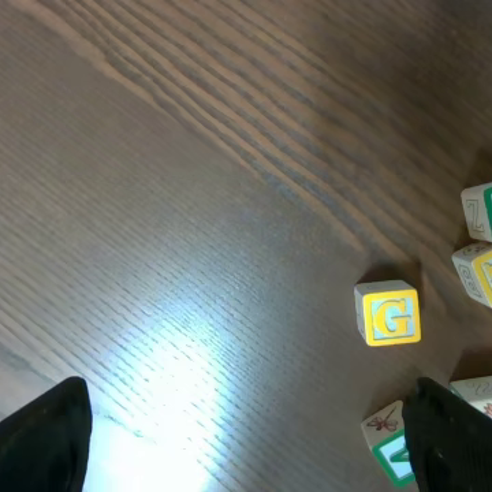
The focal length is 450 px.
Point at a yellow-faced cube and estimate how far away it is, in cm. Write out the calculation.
Location: (387, 302)
Endpoints: (356, 316), (419, 310)
Span in pixels = √((419 - 356)² + (316 - 310)²) = 63 px
Actual span ≈ 3.4 cm
Distance = focal length × actual span / span in pixels = 450 × 3.4 / 63 = 24.3 cm
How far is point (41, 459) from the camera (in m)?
0.07
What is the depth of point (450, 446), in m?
0.07
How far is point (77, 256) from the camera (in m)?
0.29
